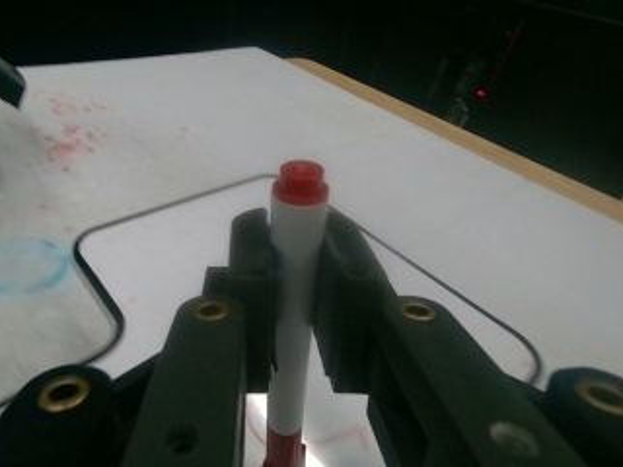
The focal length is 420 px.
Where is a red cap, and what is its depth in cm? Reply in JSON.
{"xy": [298, 187], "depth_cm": 8.4}
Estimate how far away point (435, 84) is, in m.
1.61
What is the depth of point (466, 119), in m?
1.77
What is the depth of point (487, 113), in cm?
174.0
